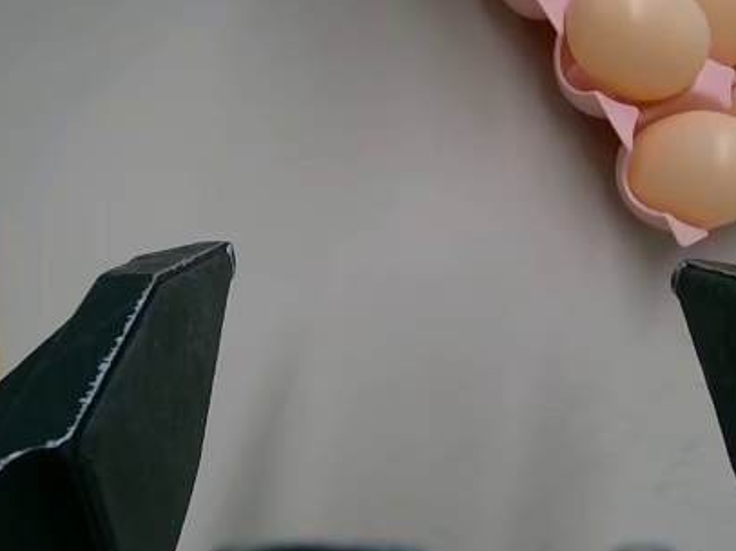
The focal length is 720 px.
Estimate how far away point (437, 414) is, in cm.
20.2
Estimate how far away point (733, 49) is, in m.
0.249
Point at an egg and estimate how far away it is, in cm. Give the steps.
Position in the image: (635, 29)
Edge pixels: (566, 36), (707, 36)
Size in the image = 707 - 566 = 141 px
True size ≈ 4.4 cm
Distance from the camera = focal length · true size / size in the image = 720 · 4.4 / 141 = 22.5 cm
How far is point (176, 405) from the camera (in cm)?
7.9
